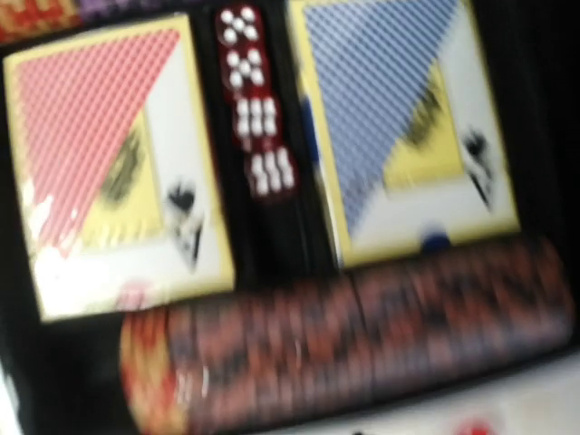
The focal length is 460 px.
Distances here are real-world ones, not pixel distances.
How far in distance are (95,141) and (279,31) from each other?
0.236 ft

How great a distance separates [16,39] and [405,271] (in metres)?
0.151

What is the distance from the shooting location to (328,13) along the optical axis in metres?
0.145

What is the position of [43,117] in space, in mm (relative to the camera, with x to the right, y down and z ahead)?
(-79, -33, 139)

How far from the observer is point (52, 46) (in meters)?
0.139

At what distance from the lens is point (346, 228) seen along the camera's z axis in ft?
0.479

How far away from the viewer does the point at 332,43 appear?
14.5cm

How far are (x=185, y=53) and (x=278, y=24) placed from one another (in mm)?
34

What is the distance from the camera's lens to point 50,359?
0.143 meters

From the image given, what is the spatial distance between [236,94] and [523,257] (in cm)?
10.7

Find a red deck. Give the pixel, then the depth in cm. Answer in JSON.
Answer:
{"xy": [109, 163], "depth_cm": 14.0}

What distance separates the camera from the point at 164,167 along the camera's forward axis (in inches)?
5.55

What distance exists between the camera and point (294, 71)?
0.152 m

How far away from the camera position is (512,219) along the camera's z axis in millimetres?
150

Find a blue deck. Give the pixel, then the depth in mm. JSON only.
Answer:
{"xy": [399, 127], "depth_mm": 146}

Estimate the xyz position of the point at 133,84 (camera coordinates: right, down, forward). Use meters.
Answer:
(-0.048, -0.042, 0.140)
